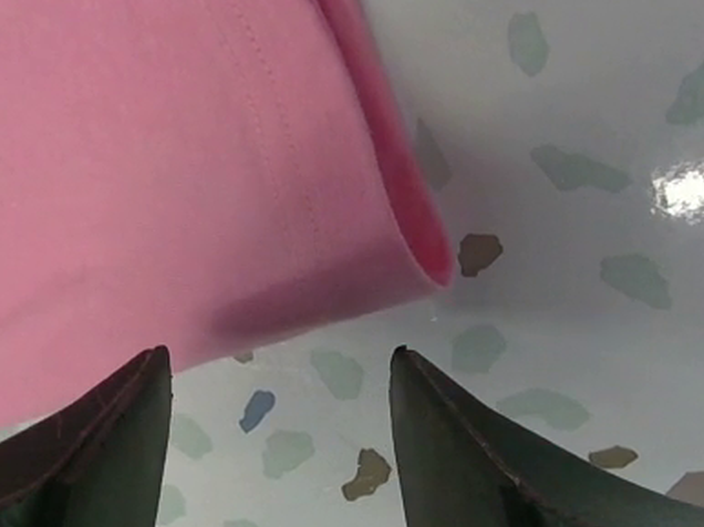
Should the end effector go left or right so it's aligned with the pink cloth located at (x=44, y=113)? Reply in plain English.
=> With the gripper as reference, the pink cloth located at (x=44, y=113) sits to the left.
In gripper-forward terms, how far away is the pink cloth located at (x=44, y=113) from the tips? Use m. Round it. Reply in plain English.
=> Along where the gripper points, the separation between its tips and the pink cloth located at (x=44, y=113) is 0.06 m.
